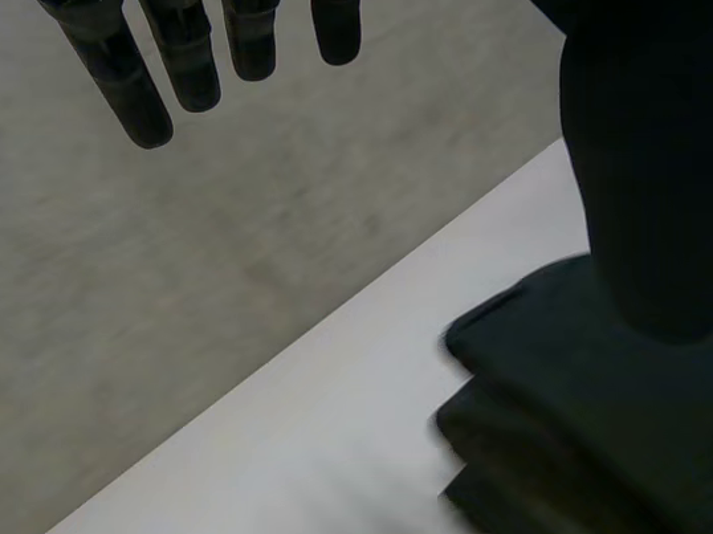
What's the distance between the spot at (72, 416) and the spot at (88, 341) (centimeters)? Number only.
9.0
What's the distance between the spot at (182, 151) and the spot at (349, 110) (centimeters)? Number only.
24.8
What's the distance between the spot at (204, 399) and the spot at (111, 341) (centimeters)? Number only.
13.8
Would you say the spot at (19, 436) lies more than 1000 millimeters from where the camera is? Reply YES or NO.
NO.
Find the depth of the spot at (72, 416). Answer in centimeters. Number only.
60.6
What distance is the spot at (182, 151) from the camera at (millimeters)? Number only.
654
